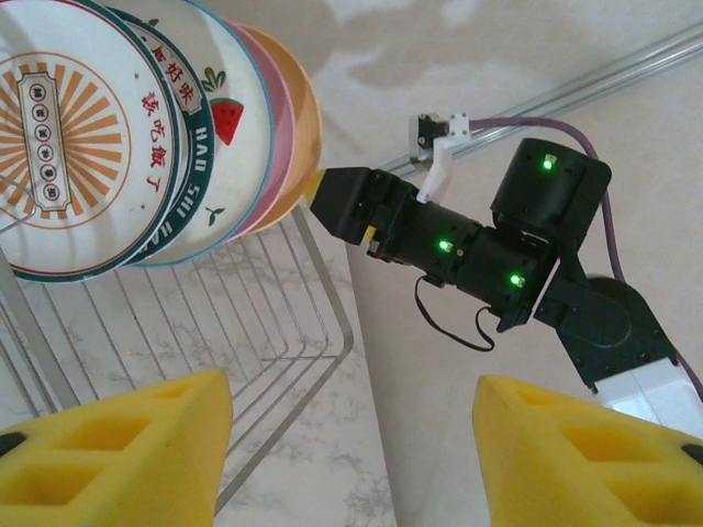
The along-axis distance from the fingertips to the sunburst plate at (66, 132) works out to 21.1 cm.
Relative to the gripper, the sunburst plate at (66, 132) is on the left.
